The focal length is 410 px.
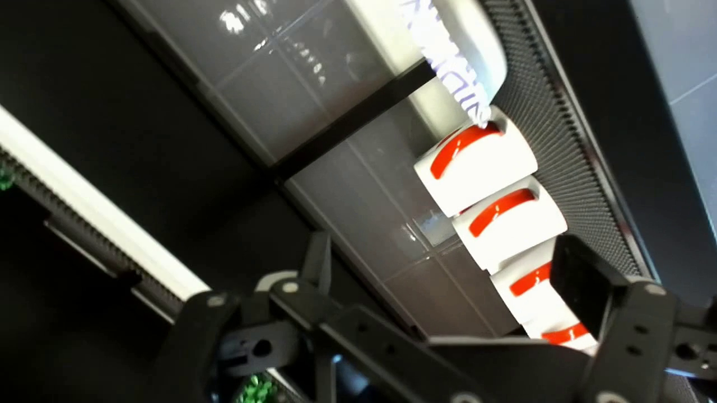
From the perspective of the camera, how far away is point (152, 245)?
28.3 cm

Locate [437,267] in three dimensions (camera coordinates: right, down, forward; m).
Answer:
(0.128, 0.111, 0.699)

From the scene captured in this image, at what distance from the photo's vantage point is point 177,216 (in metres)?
0.329

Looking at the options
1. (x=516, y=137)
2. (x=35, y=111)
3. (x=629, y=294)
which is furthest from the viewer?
(x=516, y=137)

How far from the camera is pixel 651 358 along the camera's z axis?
0.267ft

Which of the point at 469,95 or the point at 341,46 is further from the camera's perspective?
the point at 341,46

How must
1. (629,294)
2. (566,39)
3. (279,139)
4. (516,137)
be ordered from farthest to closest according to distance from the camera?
1. (279,139)
2. (516,137)
3. (566,39)
4. (629,294)

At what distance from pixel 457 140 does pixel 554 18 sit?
197mm

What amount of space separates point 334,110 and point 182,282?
337 millimetres

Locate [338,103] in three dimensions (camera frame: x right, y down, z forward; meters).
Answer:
(-0.031, -0.135, 0.555)

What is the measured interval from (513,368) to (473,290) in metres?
0.676

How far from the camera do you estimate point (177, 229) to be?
0.319 m

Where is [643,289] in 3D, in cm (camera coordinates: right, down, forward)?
(7.9, 2.4, 11.5)

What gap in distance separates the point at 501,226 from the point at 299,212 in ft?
0.864

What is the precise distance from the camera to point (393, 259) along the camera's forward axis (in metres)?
0.682

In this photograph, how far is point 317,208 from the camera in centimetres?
62.0

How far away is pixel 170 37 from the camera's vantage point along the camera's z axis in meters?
0.514

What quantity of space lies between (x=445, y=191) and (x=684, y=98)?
46.3 centimetres

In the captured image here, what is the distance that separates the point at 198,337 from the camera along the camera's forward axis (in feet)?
0.305

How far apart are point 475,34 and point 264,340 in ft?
0.791

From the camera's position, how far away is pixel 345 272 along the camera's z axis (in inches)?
23.51

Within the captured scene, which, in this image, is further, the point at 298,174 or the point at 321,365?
the point at 298,174

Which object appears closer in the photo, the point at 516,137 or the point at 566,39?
the point at 566,39
